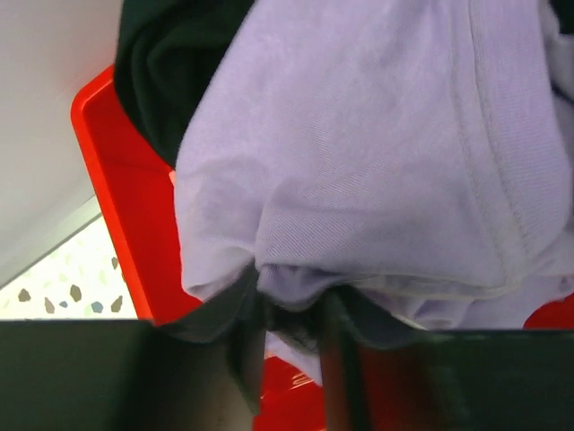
[request] Identify whichever of the point at <153, 66> and the point at <242, 78> lies farther from the camera.
[reply] the point at <153, 66>
[request] Determine whether the point at <213, 123> is positioned farther from the camera than the point at <533, 213>. Write 1 for yes and 0 for no.
[reply] 1
[request] How far does the camera sit from the point at <371, 61>? Answer in centimetres.
[reply] about 11.5 cm
[request] Kindly provide the distance between the point at <213, 123> and the point at <371, 61>. Answer in centimetres.
[reply] about 6.3 cm
[request] Work out how far the point at <535, 155> is from the point at <242, 78>. Answer in centimetres.
[reply] about 10.3 cm
[request] Is the point at <535, 155> nearer to the camera than the point at <165, 310>, or the other way round?
[reply] the point at <535, 155>
